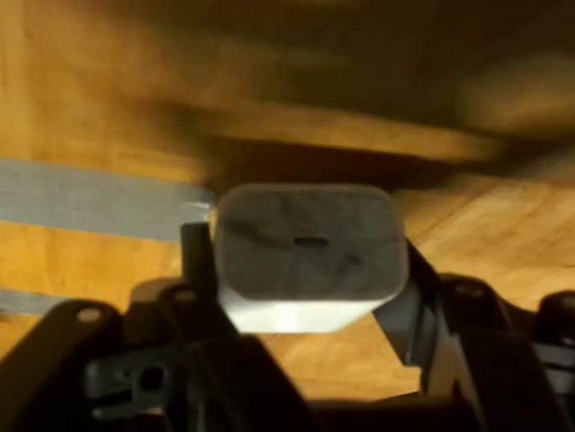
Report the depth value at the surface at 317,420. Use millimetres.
79 millimetres
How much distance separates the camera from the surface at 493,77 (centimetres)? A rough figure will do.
12 centimetres
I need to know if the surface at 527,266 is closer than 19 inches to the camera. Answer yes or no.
Yes
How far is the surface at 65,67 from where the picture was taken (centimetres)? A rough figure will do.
12 centimetres
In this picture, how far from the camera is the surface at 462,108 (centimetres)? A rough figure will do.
13 centimetres
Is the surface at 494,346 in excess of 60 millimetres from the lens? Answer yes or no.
Yes
